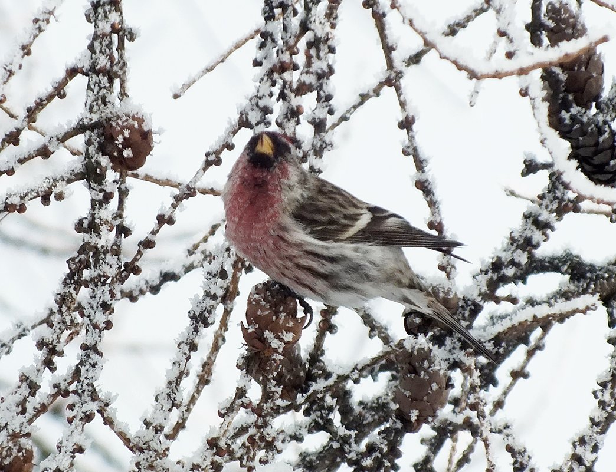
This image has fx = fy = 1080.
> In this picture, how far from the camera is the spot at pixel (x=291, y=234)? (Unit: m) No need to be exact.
0.43
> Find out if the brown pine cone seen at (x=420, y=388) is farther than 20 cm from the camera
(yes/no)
yes
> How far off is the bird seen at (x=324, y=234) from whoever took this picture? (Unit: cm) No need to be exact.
46
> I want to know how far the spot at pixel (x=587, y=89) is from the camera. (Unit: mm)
332
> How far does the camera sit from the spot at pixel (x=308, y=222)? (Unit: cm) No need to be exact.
45
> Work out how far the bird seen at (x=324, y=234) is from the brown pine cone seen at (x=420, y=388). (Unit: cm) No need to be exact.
13
